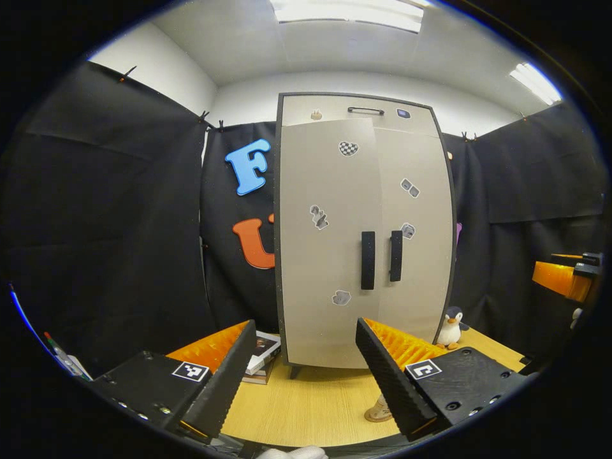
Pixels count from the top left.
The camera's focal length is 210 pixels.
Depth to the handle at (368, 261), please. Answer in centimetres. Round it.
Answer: 43 centimetres.
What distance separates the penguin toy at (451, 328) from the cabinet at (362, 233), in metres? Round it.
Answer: 0.66 metres.
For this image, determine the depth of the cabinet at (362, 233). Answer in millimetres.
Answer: 436 millimetres.
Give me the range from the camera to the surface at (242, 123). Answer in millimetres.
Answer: 1053 millimetres.
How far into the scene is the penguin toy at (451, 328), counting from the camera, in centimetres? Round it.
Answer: 57 centimetres.
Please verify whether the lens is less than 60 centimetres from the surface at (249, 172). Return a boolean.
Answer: False
